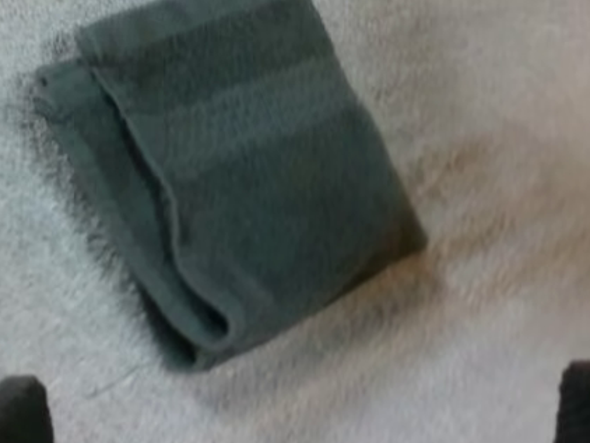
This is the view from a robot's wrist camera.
**Looking at this photo, is pixel (429,298) farther from the camera than pixel (80,234)? (yes/no)**
yes

**What's the 3D distance the folded towel at (227,157) to pixel (197,401), in millimeters? Tell me briefly.**
About 98 millimeters apart.

**For this image, determine the depth of pixel (197,401). (Unit: millimeters) Answer in a sentence.**
It's 335 millimeters away.

**What's the distance to the folded towel at (227,157) from the camera position, in millimeters? Answer in a sentence.**
It's roughly 347 millimeters from the lens.

**Along the viewing direction, how far away is pixel (139,228), in millimeters? Tell me briefly.**
Looks like 321 millimeters.

